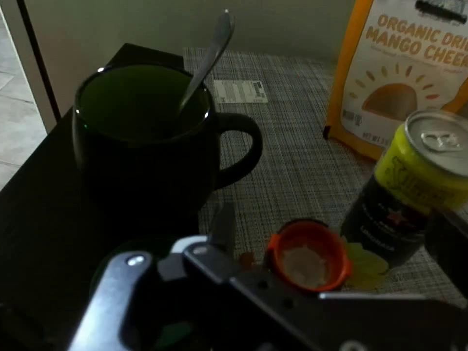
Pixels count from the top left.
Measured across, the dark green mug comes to 137 mm.
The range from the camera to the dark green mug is 215 mm.
